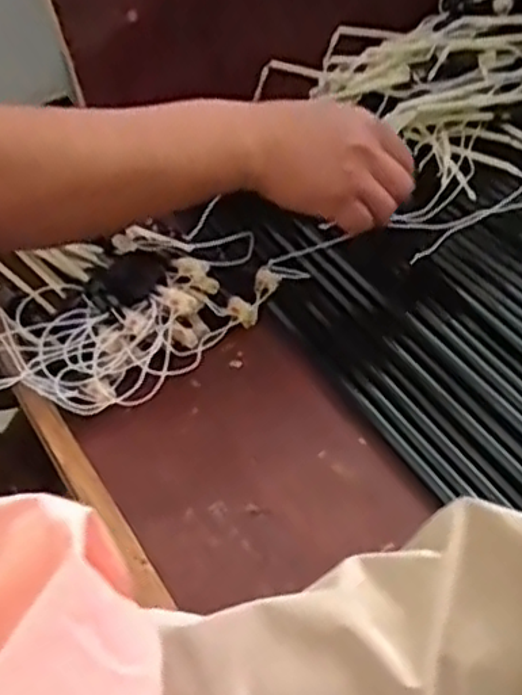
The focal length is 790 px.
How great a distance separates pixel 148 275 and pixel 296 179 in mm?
133

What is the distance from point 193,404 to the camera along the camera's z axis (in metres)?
0.629

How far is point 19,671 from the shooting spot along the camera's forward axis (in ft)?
0.735

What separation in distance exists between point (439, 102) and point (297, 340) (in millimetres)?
271

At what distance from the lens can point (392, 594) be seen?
0.302 meters

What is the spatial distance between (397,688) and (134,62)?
25.44 inches

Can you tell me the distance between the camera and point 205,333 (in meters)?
0.666

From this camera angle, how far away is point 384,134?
2.080 feet

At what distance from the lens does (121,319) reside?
24.61 inches

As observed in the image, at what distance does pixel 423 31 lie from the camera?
33.15 inches

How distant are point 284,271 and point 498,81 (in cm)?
29.4

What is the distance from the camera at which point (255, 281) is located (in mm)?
683

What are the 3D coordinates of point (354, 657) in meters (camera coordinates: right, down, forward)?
(0.035, 0.116, 0.280)

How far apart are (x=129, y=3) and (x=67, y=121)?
0.831 feet

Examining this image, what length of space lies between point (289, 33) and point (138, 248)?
1.031ft

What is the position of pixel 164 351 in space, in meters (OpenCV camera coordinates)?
(-0.071, 0.007, 0.614)

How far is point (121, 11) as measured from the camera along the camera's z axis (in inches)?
29.88

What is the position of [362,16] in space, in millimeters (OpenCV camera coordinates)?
(103, -313, 855)
